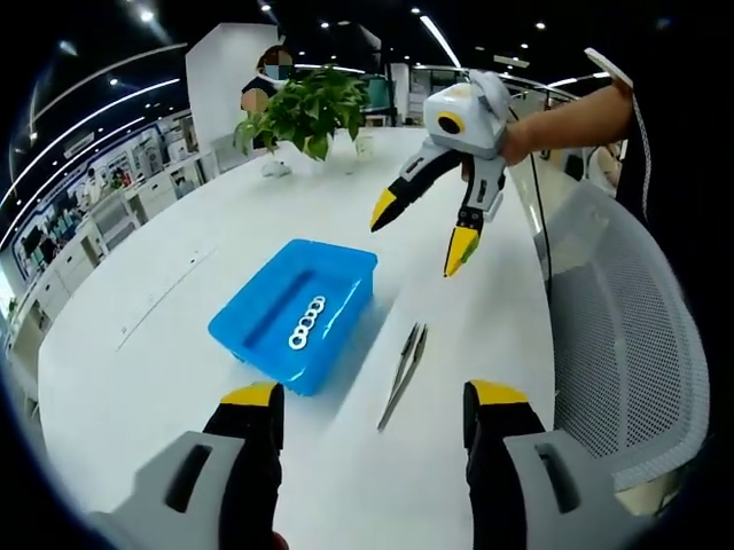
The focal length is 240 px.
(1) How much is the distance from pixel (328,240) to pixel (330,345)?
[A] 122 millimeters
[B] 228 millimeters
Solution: B
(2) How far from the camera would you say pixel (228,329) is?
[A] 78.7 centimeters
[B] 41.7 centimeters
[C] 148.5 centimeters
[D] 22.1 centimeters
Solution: D
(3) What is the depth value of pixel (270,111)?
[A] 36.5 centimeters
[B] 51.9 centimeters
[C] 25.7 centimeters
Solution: B
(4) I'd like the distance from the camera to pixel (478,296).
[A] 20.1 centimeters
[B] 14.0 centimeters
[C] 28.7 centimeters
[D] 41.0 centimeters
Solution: C
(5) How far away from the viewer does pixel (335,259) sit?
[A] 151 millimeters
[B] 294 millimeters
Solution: B
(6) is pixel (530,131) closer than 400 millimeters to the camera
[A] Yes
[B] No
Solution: A
